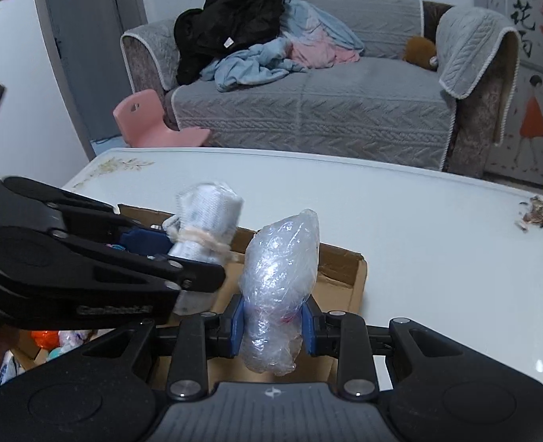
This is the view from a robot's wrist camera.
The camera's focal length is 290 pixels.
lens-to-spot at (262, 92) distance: 104.3cm
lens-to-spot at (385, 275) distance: 27.8cm
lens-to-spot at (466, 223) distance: 31.1cm
